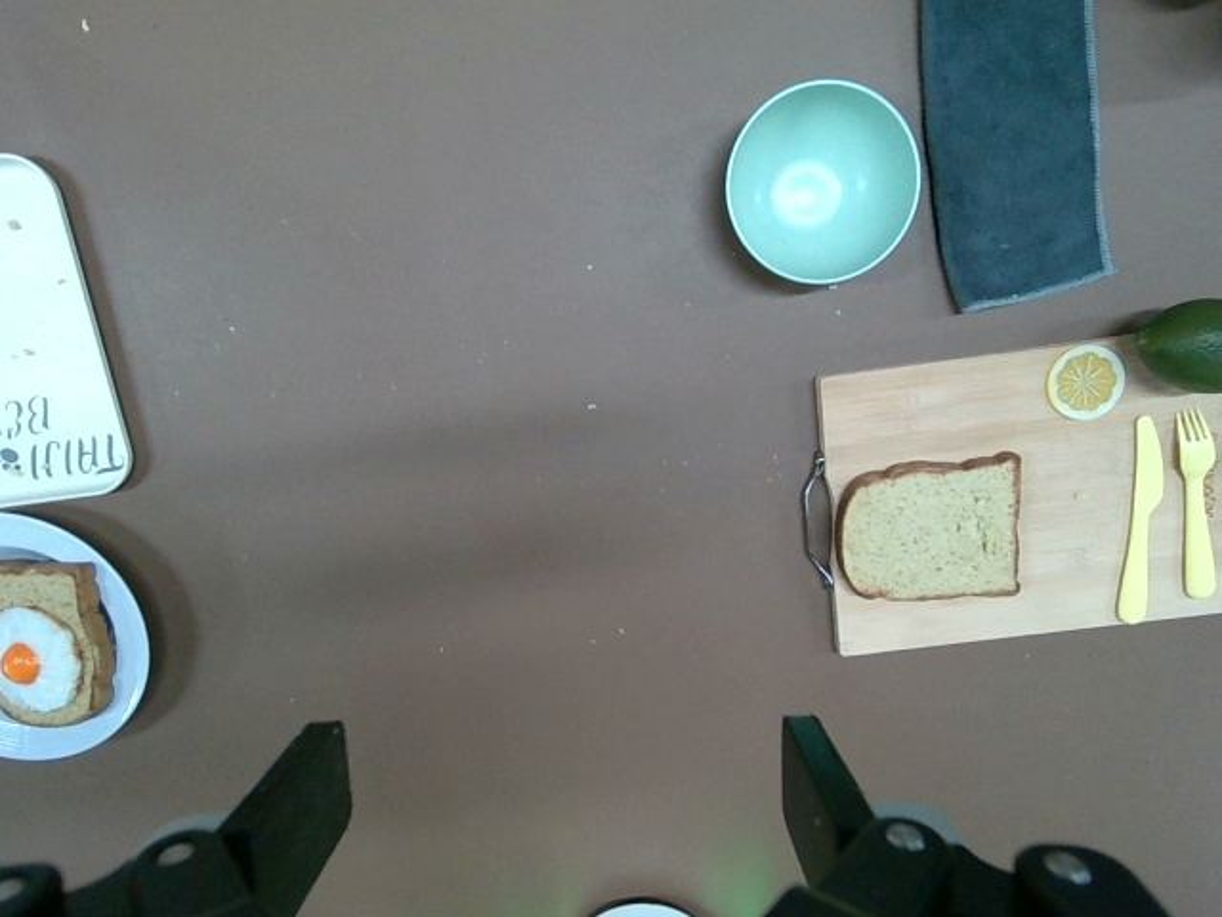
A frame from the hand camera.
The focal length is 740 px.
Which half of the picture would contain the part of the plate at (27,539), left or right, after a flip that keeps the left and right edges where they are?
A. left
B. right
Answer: A. left
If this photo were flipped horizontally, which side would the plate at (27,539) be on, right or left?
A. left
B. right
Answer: B. right
